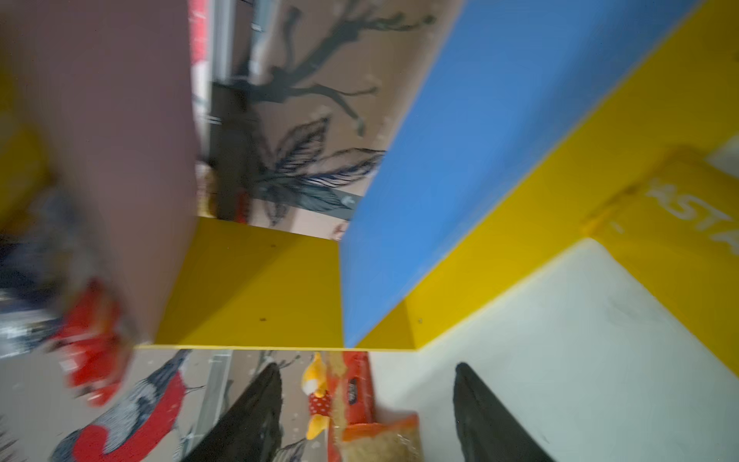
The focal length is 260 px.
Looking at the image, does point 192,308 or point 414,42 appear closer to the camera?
point 192,308

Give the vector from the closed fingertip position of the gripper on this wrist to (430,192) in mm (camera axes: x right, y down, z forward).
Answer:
(66, -84, 177)

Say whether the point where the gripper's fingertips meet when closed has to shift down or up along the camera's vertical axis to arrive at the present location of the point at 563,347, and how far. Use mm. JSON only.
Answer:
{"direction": "down", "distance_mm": 62}

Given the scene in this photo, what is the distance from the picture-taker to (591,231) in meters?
0.241

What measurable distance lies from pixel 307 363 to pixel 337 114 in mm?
848

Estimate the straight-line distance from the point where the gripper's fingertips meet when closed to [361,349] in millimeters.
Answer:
354

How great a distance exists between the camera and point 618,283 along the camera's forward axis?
8.98 inches

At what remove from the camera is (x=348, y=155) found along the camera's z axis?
23.96 inches

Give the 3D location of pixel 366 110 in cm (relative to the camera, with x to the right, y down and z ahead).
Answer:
(-0.3, -23.0, 54.7)

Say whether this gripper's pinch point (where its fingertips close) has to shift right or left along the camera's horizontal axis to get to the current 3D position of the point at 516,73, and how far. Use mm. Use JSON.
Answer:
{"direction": "right", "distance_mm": 113}

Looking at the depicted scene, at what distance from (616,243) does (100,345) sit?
0.446 metres

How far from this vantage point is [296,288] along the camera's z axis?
0.434 m

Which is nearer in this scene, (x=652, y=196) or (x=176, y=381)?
(x=652, y=196)

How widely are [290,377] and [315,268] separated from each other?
2.150 feet

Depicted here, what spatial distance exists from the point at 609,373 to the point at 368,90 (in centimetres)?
52.2

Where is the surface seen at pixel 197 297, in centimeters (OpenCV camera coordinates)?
(-24.1, 9.3, 36.5)

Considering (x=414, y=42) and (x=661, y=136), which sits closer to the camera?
(x=661, y=136)

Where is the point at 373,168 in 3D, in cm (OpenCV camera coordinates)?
(1.4, -13.5, 63.8)

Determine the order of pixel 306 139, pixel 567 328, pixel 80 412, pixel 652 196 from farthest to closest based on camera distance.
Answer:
pixel 80 412 > pixel 306 139 > pixel 567 328 > pixel 652 196

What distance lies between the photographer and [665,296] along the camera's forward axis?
183 mm

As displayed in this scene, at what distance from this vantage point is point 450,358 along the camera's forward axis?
395 millimetres

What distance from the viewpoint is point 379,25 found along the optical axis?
0.452 meters

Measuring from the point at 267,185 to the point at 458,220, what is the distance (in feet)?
1.730

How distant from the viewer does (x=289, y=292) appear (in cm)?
42.5

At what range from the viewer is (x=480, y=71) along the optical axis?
0.232 metres

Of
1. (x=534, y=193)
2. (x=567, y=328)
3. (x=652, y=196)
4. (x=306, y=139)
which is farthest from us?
(x=306, y=139)

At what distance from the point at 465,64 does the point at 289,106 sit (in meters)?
0.377
